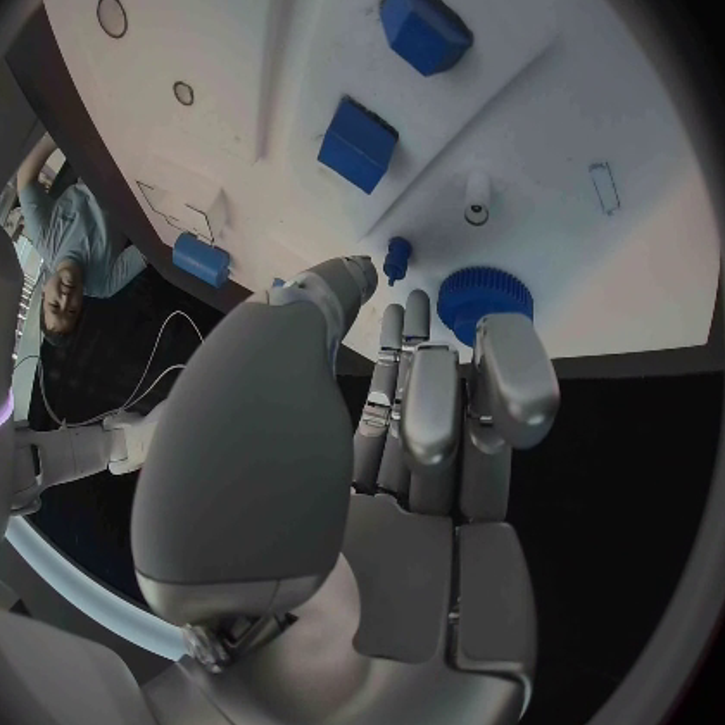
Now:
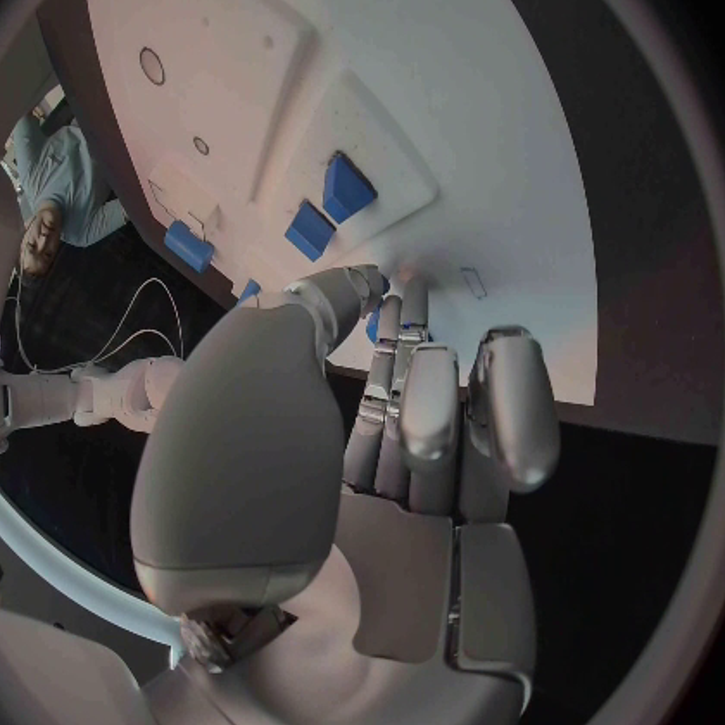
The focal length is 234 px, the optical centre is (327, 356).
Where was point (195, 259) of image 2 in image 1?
[209, 272]
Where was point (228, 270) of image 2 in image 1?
[248, 278]
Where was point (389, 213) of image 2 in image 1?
[490, 73]
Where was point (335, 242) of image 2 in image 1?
[399, 161]
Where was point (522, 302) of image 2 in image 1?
[660, 211]
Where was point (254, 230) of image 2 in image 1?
[271, 205]
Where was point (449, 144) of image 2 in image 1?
out of view
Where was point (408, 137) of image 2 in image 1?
out of view
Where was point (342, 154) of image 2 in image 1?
out of view
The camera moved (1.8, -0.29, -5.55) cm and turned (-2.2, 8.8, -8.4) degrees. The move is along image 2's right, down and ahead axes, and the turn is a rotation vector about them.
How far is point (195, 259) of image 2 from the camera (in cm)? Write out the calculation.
Match in image 1: (209, 272)
Lens distortion: too large to triangulate
Depth ≈ 24.9 cm
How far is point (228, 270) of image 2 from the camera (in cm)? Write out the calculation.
Match in image 1: (248, 278)
Lens distortion: too large to triangulate
Depth ≈ 30.6 cm
